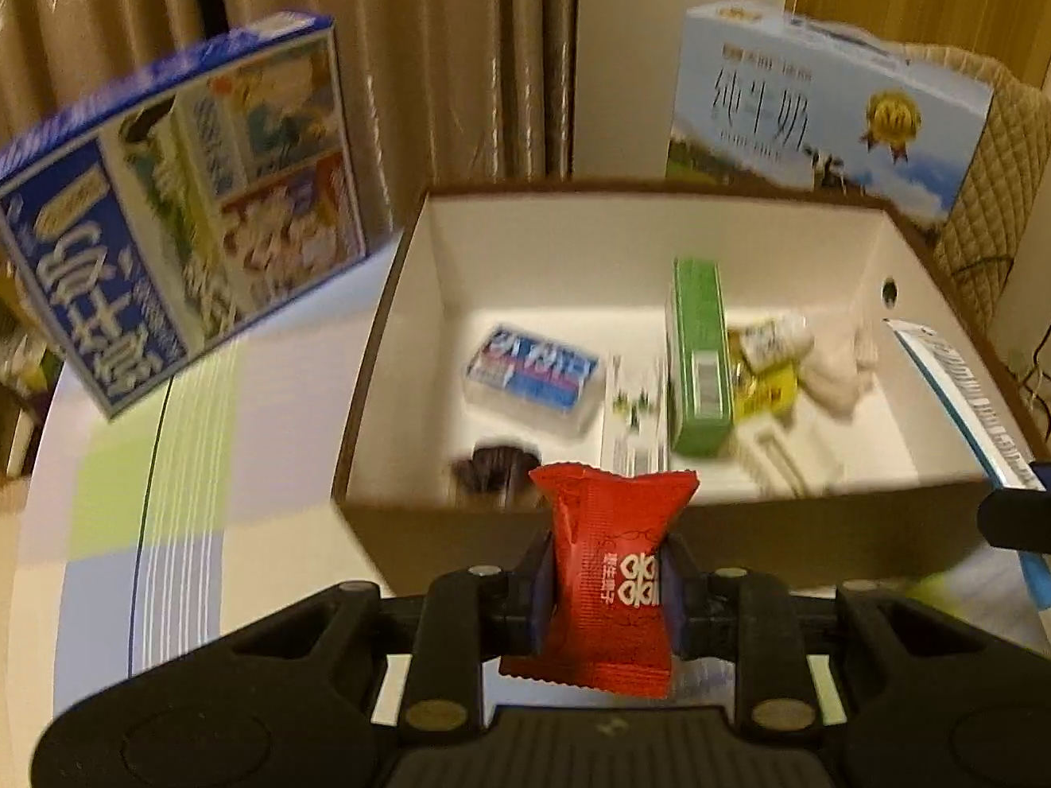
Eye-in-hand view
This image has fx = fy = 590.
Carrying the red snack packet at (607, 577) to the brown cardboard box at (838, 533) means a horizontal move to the right in the frame.
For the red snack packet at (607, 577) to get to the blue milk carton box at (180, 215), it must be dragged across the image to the left.
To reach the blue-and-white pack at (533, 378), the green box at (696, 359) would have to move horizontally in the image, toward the left.
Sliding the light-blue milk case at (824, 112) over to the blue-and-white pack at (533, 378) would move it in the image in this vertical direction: down.
